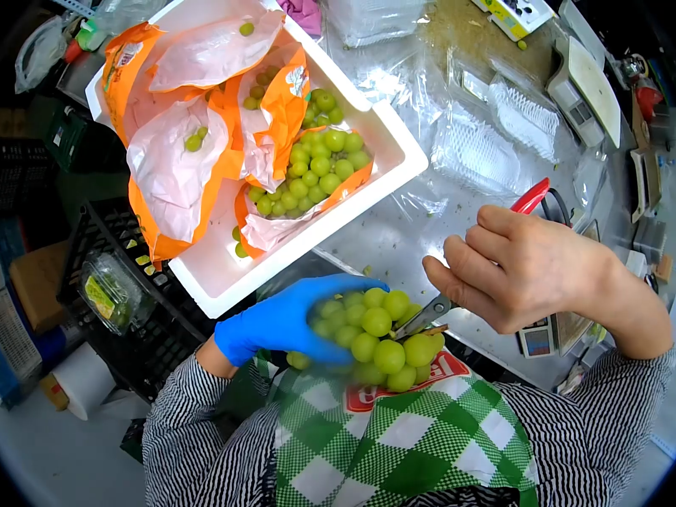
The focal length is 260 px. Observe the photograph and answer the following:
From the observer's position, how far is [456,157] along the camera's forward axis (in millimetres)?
404

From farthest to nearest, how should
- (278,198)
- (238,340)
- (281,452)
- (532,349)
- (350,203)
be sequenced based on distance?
(532,349) > (278,198) > (350,203) > (238,340) > (281,452)

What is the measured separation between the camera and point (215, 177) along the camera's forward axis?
30.2cm

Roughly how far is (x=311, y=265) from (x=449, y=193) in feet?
1.240

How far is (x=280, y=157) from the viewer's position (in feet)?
1.135

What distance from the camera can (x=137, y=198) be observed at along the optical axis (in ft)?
0.843

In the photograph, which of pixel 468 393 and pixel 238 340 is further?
pixel 238 340

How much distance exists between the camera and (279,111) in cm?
31.3

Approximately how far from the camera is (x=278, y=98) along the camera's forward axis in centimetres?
29.9

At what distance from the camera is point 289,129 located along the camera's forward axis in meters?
0.336

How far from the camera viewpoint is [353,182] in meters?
0.345

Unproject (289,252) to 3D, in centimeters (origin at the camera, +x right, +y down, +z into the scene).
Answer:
(-5.9, -0.1, 30.9)

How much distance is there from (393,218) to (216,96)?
394 millimetres

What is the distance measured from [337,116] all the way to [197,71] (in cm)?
30.2

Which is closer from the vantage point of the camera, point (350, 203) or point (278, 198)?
point (350, 203)

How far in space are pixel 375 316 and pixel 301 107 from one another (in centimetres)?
31.5

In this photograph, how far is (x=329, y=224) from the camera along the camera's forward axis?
302 mm

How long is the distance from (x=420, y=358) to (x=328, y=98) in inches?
14.86

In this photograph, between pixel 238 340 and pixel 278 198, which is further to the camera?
pixel 278 198

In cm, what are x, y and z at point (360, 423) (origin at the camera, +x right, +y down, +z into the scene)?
(1.8, 13.6, 17.5)

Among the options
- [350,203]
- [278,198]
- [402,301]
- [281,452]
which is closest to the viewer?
[281,452]

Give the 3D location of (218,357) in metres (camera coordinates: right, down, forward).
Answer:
(-0.129, 0.111, 0.241)

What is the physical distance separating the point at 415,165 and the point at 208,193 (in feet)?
0.853
